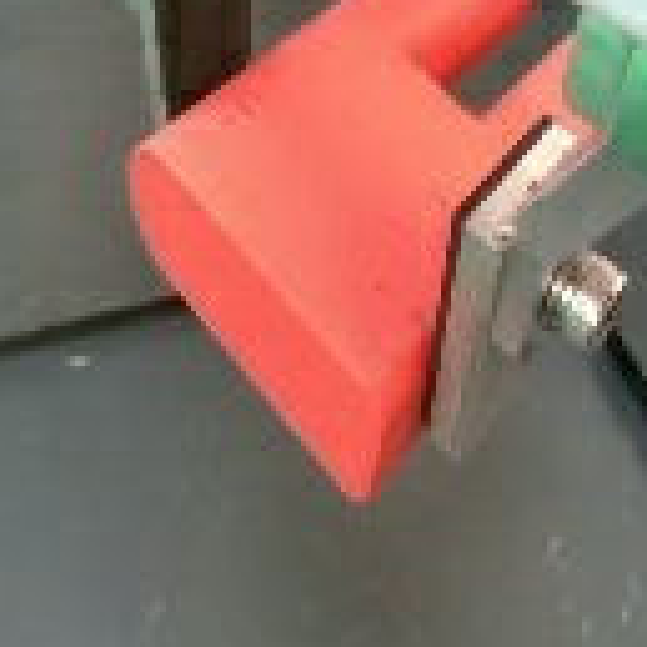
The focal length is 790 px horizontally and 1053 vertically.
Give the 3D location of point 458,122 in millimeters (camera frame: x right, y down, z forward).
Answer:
(26, -29, 156)

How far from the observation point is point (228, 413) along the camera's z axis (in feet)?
0.866

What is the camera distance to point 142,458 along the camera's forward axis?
0.251 meters

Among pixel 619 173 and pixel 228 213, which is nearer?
pixel 619 173

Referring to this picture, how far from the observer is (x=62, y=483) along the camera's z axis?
244 mm

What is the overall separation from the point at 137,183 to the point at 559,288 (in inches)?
3.23

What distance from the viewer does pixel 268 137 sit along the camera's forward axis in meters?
0.148

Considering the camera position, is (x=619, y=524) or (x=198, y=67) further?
(x=619, y=524)

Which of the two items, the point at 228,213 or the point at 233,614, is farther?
the point at 233,614

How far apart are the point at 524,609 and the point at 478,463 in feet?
0.136

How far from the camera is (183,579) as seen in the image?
9.00 inches

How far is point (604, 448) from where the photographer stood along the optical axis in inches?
10.49

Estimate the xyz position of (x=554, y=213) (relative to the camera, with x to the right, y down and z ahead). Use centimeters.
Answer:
(3.1, -1.1, 10.9)

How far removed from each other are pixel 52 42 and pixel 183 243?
14.5 centimetres

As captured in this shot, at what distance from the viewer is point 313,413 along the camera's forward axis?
138 mm

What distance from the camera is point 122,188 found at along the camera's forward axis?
0.274 meters

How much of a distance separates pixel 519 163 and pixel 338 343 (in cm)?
3.5
